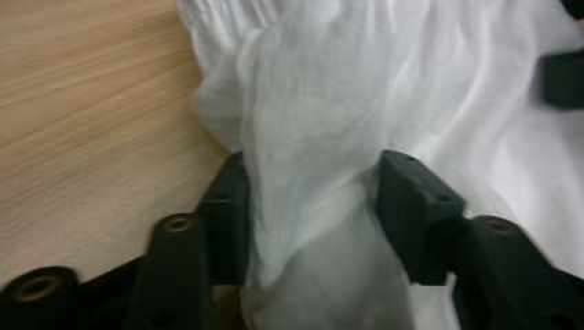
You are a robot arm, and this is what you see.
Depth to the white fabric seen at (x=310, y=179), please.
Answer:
9.3 cm.
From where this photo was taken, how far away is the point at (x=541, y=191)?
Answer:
12.2 cm.
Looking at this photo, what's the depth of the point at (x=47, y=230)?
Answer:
9.7 cm.
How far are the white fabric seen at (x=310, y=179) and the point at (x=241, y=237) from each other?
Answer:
2.9 cm.
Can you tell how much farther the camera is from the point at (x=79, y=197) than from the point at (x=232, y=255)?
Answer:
2.8 cm.
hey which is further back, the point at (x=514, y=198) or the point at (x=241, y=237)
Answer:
The point at (x=514, y=198).
